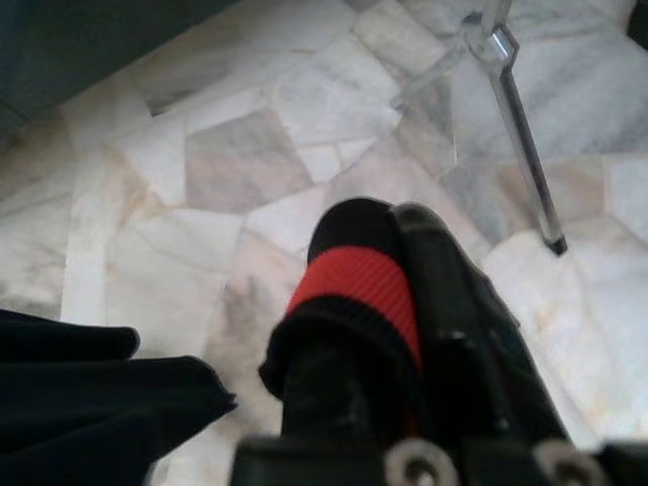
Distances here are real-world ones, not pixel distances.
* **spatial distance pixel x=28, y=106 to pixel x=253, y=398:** 73 centimetres
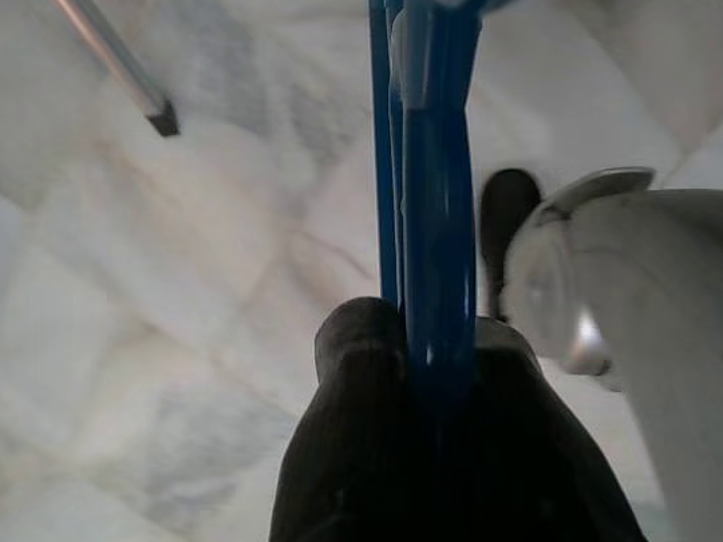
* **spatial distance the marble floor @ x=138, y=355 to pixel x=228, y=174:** 26 centimetres
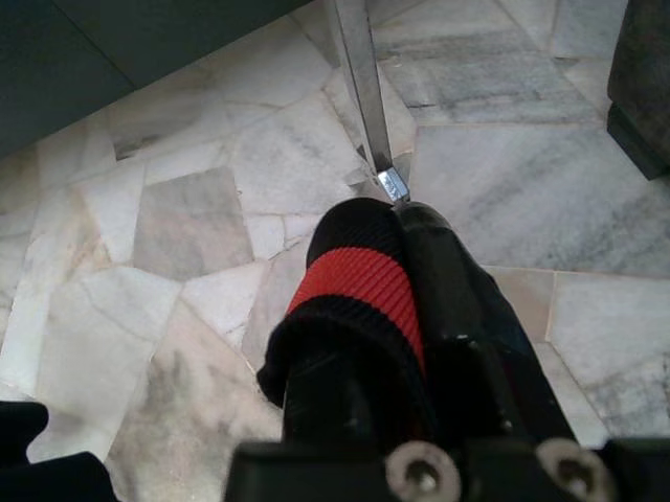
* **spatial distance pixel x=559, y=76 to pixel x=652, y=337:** 51 centimetres
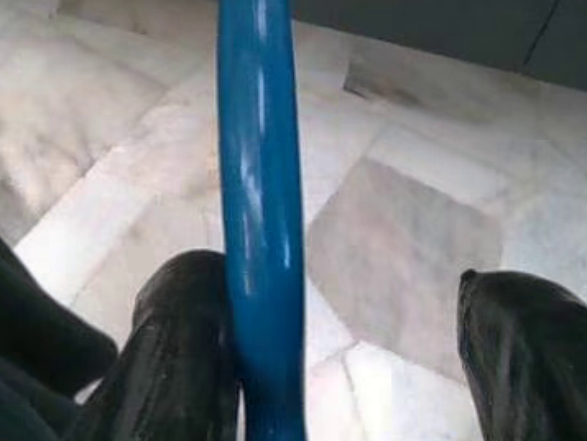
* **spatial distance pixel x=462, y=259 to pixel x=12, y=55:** 78 centimetres
